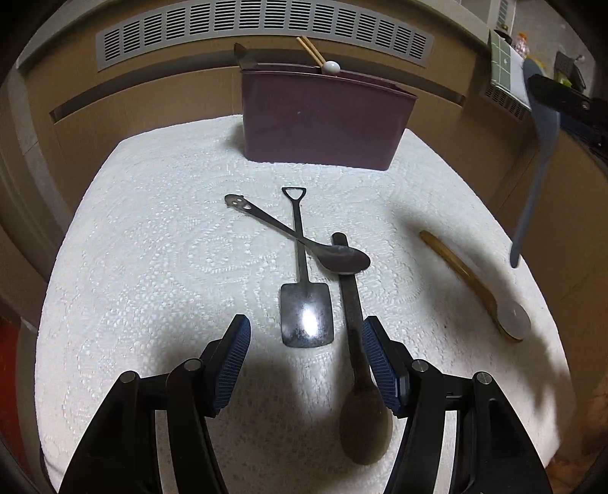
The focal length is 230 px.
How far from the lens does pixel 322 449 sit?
0.095 metres

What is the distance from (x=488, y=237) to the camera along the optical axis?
22.3cm

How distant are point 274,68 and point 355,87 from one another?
0.357 feet

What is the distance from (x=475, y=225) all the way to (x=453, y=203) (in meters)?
0.041

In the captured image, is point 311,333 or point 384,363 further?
point 311,333

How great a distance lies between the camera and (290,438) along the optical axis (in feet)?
0.321

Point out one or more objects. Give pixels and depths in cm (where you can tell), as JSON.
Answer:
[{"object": "purple utensil bin", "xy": [323, 118], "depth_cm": 20.8}, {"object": "shovel-shaped metal spoon", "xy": [304, 304], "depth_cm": 14.6}, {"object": "white lace cloth", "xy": [152, 266]}, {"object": "dark wooden spoon", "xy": [357, 342]}, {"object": "wooden-handled scoop", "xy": [479, 285], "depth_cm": 16.7}]

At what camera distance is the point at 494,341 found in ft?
0.463

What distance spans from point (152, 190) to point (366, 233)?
21.9 centimetres

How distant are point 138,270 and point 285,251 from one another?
0.118 meters

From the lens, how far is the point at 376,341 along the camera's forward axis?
92mm

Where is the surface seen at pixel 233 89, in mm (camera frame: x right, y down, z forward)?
(-116, -274, 297)

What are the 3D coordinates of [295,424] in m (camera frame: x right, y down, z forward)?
(-0.005, 0.091, 0.103)

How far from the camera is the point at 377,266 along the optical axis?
0.576ft

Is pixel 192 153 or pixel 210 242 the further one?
pixel 192 153

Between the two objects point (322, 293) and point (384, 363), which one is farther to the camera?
point (322, 293)

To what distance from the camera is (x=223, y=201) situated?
7.84 inches

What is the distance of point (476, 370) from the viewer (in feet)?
0.413
